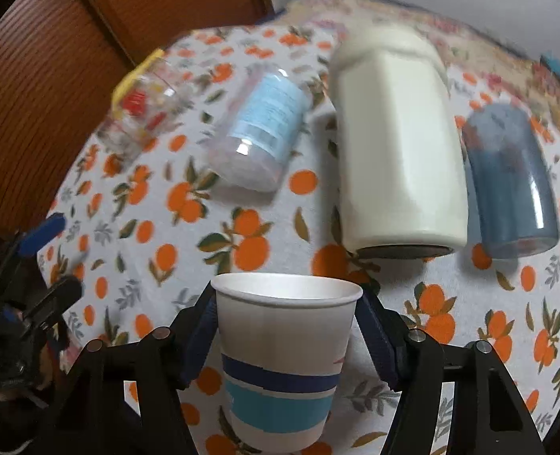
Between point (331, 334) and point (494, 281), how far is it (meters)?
Taking depth into account, point (494, 281) and point (331, 334) are 0.141 meters apart.
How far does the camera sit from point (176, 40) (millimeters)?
Point (176, 40) appears at a camera distance of 441 millimeters.
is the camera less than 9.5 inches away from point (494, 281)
Yes
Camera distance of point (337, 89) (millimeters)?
The estimated depth of point (337, 89) from the camera is 130 millimeters.
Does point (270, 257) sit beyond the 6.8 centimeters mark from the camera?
Yes
